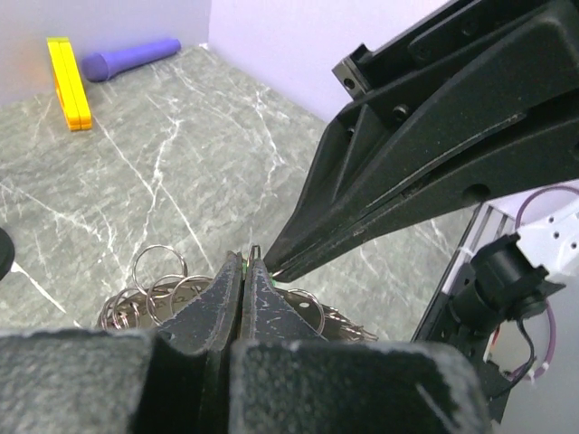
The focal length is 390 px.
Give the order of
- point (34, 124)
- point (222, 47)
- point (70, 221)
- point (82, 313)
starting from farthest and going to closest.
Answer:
point (222, 47) > point (34, 124) > point (70, 221) > point (82, 313)

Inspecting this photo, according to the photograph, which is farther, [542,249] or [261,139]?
[261,139]

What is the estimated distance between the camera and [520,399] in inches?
19.69

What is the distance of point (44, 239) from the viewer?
0.46m

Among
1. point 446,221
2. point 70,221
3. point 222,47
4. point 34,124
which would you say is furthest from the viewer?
point 222,47

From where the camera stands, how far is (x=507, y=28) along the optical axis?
113 millimetres

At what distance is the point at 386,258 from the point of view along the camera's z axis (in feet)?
1.99

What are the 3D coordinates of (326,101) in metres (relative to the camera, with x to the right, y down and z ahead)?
(0.076, -0.245, 0.835)

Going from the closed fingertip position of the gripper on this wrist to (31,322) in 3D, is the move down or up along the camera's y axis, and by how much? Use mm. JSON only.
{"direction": "down", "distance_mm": 94}

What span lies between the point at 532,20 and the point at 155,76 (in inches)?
30.46

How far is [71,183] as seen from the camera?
533 mm

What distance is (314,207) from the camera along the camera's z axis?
159 millimetres

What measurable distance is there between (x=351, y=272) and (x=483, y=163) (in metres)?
0.45

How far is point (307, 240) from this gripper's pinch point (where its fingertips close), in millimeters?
24

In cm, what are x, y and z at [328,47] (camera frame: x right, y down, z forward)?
(7.6, -33.3, 77.3)

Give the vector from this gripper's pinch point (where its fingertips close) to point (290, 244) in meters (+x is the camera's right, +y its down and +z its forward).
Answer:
(0.016, -0.008, 0.003)

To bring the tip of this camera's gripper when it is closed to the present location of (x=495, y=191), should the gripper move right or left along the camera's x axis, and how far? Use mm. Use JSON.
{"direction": "right", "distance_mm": 84}

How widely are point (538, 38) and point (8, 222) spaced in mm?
554

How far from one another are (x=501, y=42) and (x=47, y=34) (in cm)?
71.0

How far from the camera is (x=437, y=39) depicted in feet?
0.45

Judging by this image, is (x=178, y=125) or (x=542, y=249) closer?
(x=542, y=249)

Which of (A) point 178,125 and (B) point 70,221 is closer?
(B) point 70,221

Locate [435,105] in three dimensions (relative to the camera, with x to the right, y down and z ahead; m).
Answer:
(0.045, -0.034, 0.123)

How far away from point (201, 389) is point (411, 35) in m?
0.15

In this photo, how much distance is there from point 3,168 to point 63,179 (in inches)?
3.23

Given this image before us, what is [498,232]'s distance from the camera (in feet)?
2.36

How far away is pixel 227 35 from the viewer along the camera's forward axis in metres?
0.89
